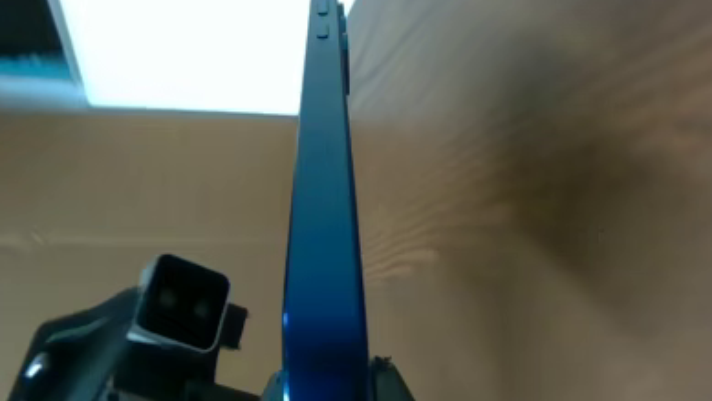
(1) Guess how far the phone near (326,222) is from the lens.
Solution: roughly 7.9 cm
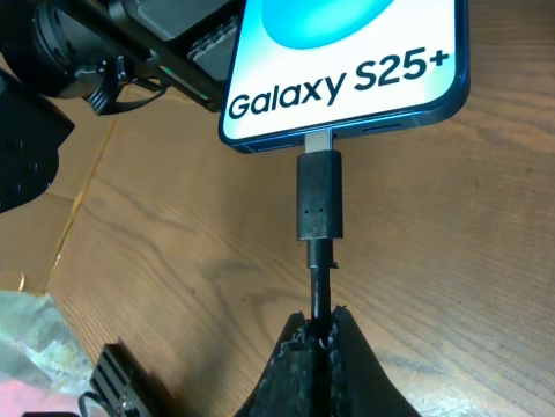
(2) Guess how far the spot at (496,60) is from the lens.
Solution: roughly 30.2 cm
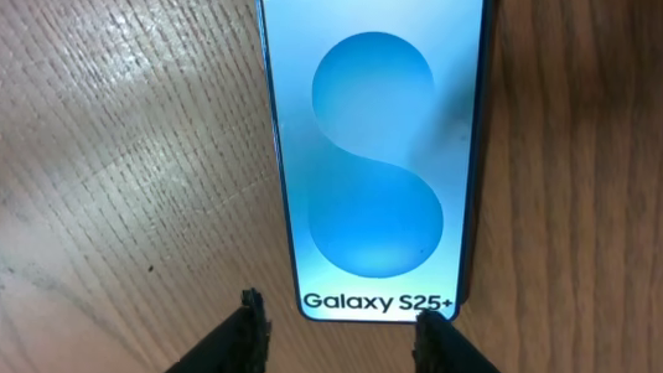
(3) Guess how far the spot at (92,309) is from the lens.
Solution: roughly 21.6 cm
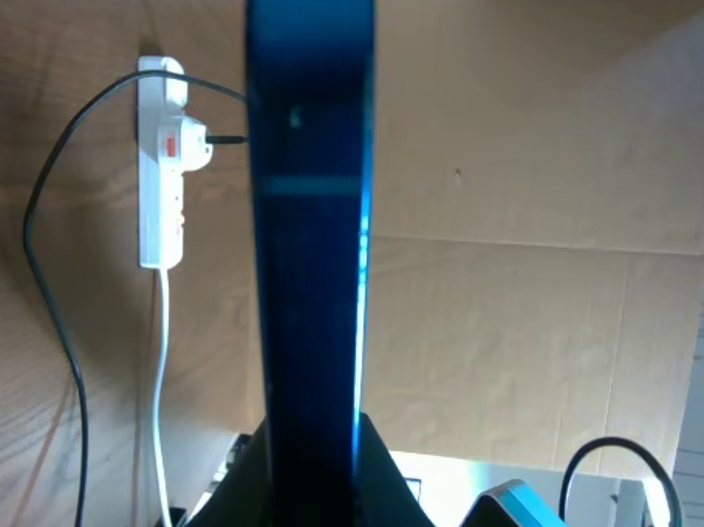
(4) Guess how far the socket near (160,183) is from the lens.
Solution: roughly 48.2 cm
